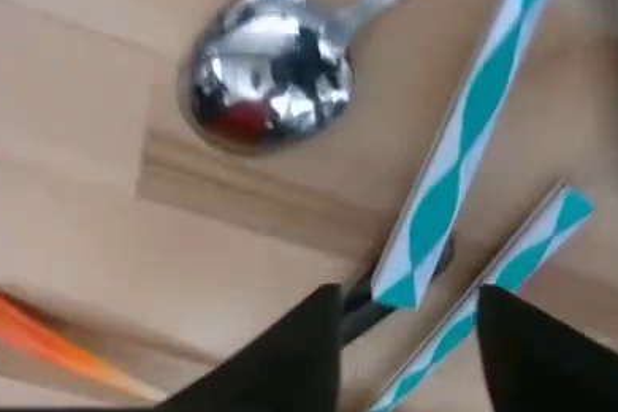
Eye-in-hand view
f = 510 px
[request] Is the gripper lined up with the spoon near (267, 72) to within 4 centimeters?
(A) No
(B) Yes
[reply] (A)
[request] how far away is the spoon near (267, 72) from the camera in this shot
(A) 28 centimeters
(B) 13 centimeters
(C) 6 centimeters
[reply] (B)
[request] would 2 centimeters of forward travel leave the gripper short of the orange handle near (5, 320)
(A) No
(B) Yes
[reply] (B)
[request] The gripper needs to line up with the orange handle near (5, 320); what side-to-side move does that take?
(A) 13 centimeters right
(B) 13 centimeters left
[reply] (B)
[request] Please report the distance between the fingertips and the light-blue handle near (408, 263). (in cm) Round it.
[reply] 4 centimeters
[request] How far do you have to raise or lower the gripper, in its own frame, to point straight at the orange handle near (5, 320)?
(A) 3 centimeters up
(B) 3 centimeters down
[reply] (B)
